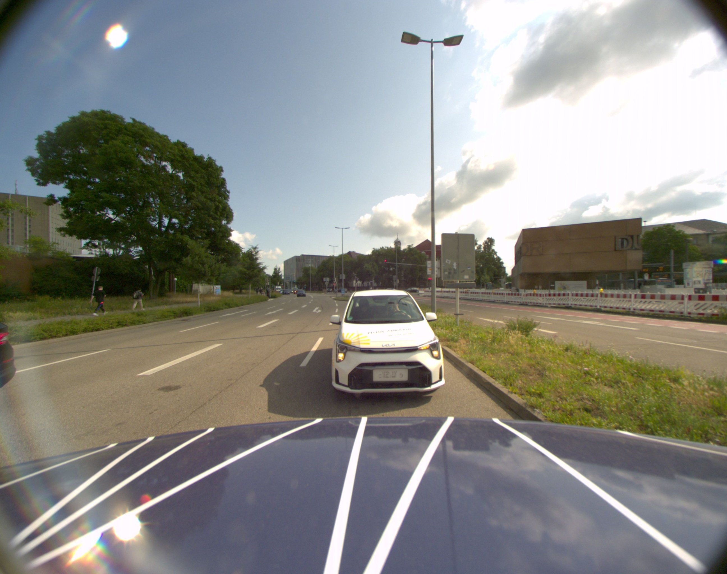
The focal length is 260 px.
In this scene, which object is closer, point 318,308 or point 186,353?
point 186,353

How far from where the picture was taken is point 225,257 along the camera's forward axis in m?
33.8

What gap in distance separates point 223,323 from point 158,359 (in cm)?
762

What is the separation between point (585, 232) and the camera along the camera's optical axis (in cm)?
2476

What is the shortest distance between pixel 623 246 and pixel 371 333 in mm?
31279

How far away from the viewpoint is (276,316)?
16595 millimetres

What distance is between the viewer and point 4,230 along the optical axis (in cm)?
759

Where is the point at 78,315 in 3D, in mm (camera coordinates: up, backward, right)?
(-1573, -15609, -17535)

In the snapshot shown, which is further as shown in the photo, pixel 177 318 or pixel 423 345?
pixel 177 318

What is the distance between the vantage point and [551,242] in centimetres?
2599

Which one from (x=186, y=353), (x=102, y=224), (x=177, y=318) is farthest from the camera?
(x=102, y=224)

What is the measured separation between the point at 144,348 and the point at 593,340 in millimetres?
13986

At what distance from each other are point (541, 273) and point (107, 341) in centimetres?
3465

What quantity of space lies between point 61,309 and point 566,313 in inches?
1248

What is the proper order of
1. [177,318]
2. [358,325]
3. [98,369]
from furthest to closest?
[177,318] > [98,369] > [358,325]

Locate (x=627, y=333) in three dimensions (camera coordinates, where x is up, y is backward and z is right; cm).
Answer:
(-149, -872, 896)

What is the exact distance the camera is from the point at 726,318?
10.0 metres

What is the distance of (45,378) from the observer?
5.35 meters

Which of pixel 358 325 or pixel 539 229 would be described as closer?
pixel 358 325

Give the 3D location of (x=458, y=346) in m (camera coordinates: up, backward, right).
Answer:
(-1.43, -6.47, 2.37)

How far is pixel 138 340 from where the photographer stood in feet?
31.0

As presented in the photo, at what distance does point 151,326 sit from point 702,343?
20.9m

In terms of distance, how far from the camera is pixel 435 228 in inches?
428
